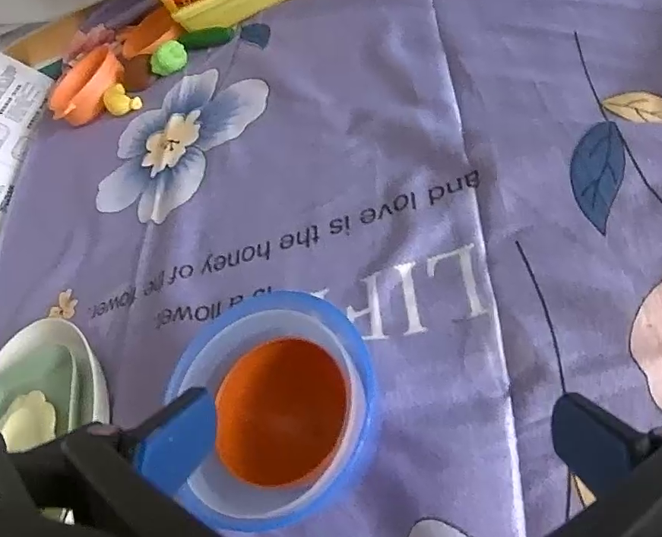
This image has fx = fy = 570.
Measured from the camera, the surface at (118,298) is 0.377 m away.
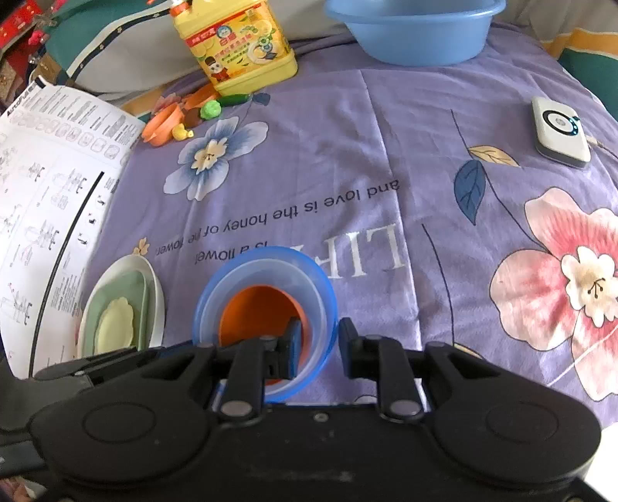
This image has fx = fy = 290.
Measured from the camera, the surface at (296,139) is 0.315 m away.
